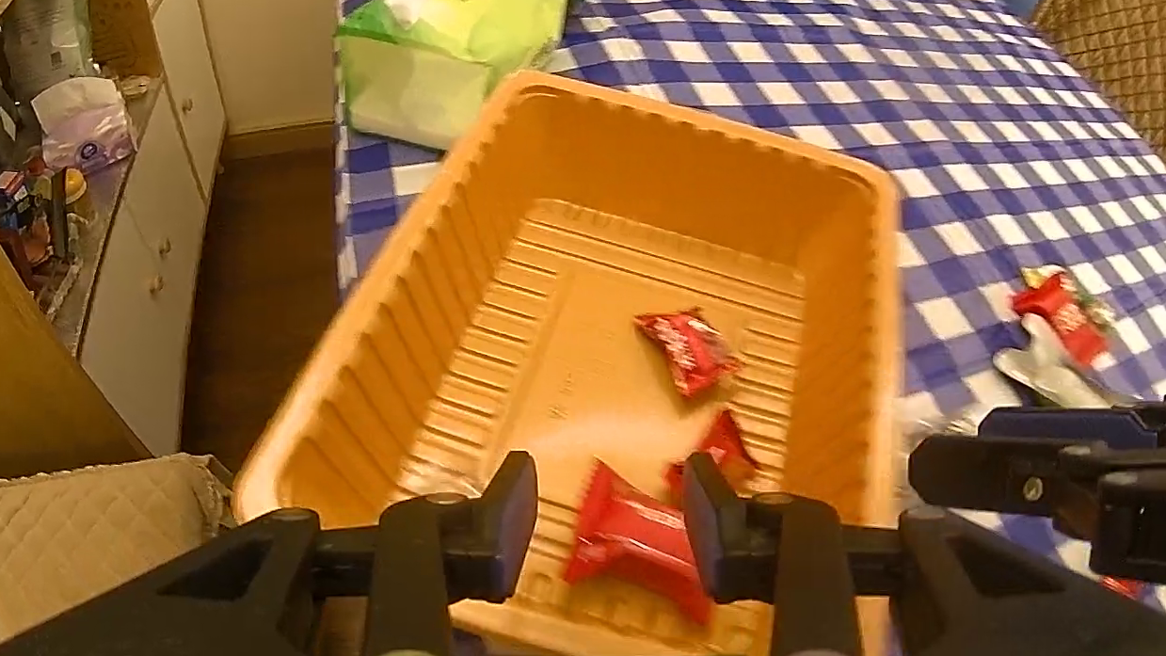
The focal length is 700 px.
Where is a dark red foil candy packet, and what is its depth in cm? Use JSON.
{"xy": [696, 349], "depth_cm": 32.1}
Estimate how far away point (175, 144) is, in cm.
100.8
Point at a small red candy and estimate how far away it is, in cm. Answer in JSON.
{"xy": [733, 442], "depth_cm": 29.2}
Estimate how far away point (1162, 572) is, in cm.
8.9
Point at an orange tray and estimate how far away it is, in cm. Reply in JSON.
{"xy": [582, 209], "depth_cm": 39.0}
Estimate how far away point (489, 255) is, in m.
0.34
